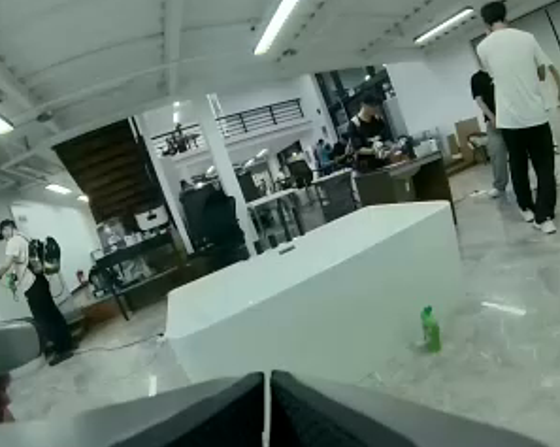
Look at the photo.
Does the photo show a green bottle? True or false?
true
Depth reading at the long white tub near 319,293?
108 centimeters
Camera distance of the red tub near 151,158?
no red tub visible
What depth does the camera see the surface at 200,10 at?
254 centimeters
